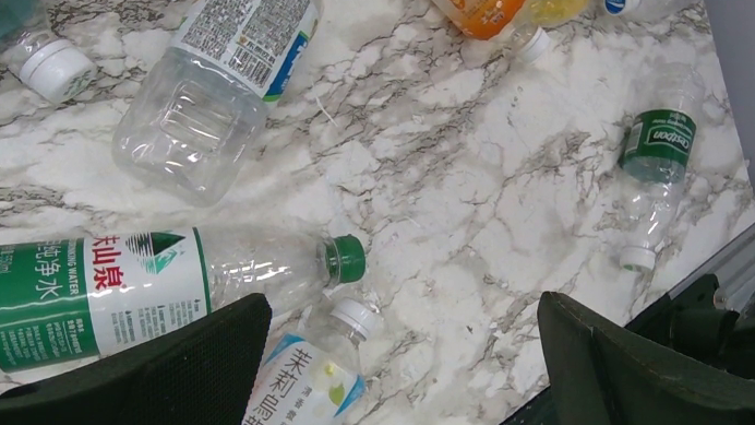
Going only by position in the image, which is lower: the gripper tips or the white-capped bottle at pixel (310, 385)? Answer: In the image, the white-capped bottle at pixel (310, 385) appears lower than the gripper tips.
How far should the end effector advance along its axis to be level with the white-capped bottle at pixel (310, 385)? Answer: It's 1.3 inches.
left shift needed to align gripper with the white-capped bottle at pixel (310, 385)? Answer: Yep.
